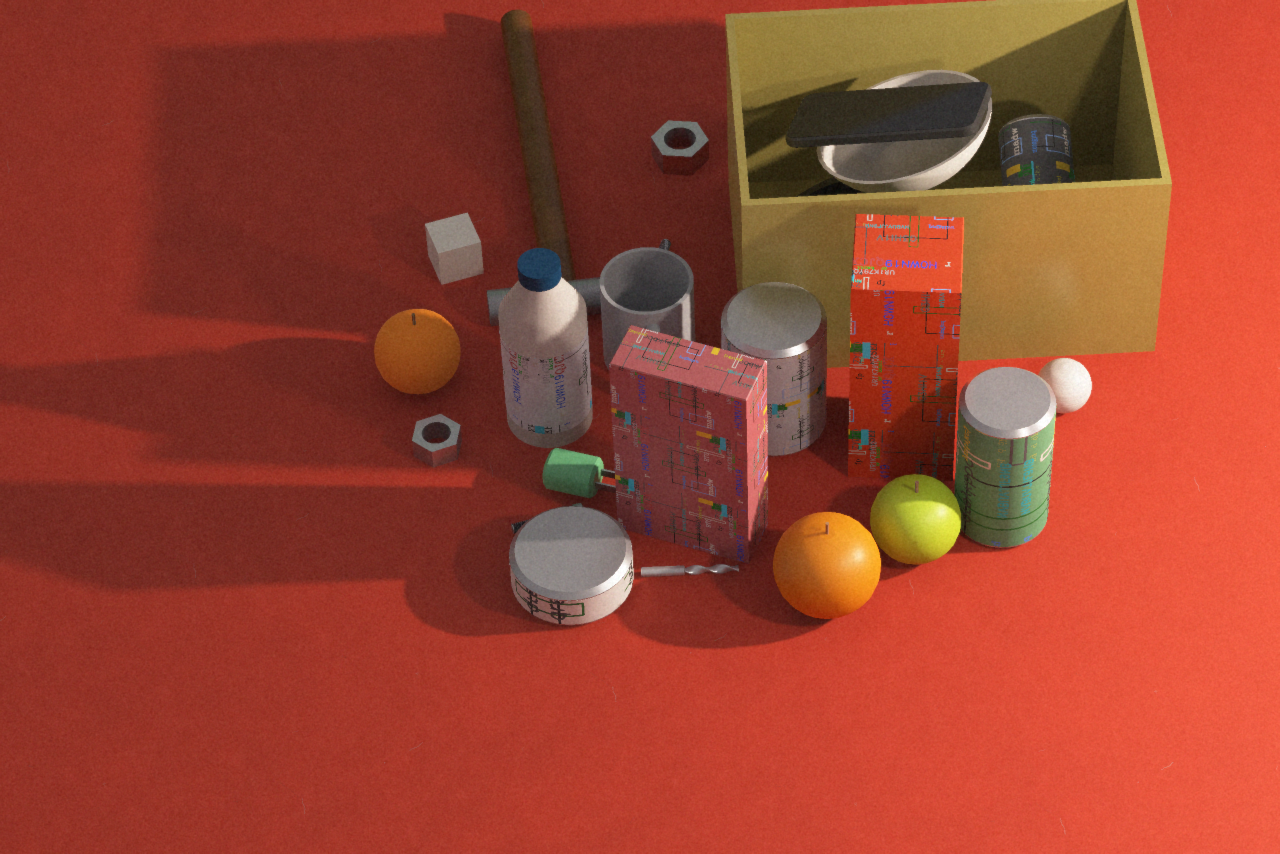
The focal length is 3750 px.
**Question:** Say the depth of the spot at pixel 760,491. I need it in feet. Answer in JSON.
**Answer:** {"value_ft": 8.5}

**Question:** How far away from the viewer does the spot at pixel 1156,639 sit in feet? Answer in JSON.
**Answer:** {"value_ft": 8.4}

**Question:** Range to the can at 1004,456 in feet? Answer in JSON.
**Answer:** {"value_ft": 8.3}

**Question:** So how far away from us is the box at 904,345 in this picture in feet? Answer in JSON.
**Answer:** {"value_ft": 8.4}

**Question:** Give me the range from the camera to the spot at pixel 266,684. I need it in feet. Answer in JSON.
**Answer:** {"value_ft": 8.4}

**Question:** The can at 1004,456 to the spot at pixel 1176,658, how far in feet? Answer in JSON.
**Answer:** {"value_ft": 0.6}

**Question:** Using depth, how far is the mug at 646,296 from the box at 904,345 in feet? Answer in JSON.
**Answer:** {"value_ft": 0.9}

